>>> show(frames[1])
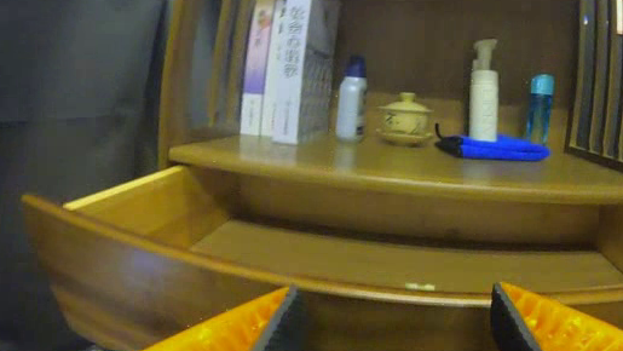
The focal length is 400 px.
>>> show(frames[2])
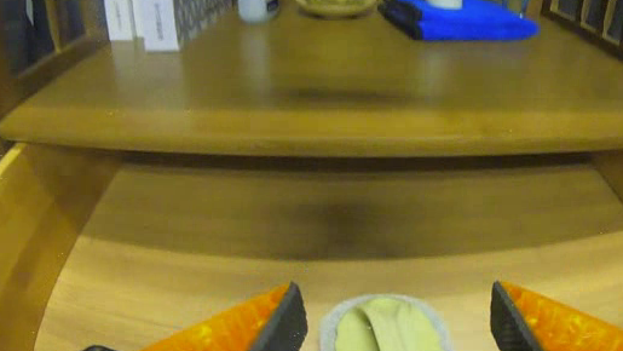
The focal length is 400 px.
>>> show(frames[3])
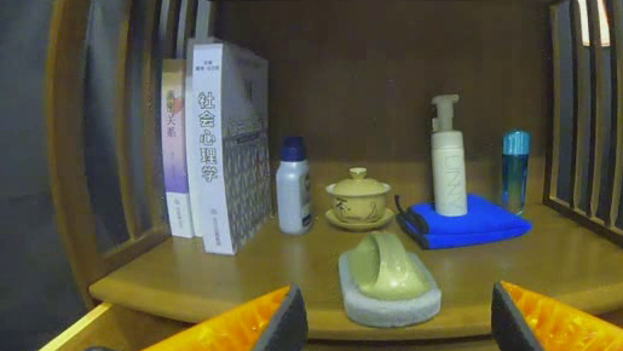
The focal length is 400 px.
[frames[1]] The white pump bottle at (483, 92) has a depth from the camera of 538 millimetres.
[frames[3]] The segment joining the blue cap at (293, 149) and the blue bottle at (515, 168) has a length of 285 millimetres.
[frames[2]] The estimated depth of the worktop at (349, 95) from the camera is 235 millimetres.
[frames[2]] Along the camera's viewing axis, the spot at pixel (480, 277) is 253 millimetres out.
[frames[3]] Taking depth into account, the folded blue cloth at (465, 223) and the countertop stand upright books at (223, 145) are 286 millimetres apart.
